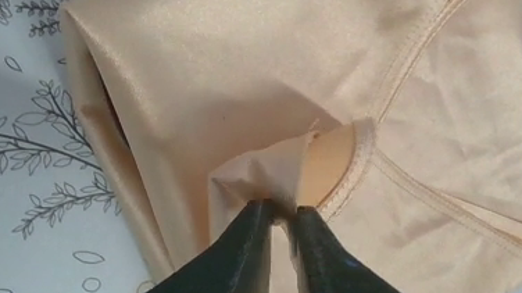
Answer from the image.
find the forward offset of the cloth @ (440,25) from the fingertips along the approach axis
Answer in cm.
approximately 12.4 cm

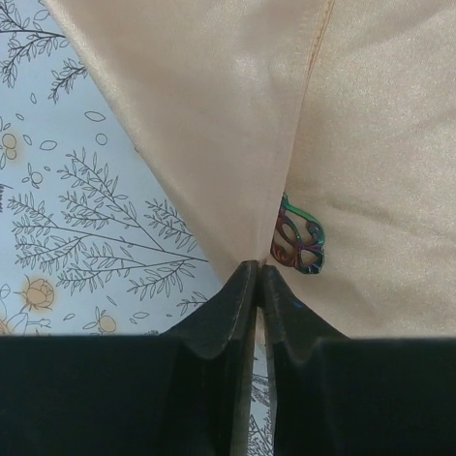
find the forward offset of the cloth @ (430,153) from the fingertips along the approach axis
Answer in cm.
approximately 3.7 cm

